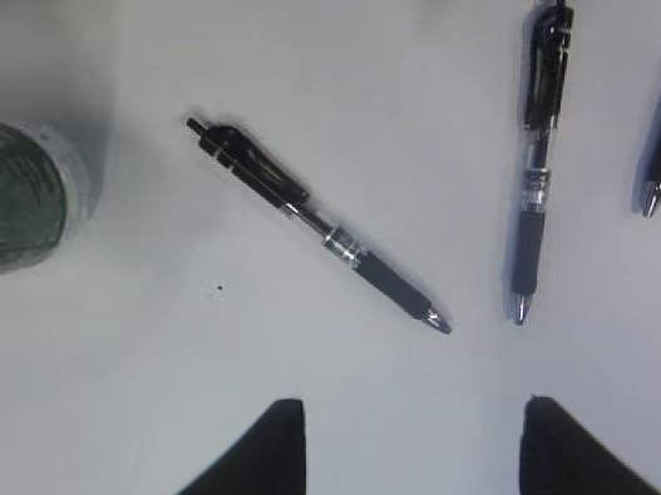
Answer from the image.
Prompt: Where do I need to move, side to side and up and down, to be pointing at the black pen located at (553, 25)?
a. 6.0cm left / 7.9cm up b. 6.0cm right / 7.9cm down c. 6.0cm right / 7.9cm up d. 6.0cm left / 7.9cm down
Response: c

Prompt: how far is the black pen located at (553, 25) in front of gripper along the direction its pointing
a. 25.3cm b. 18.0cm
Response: b

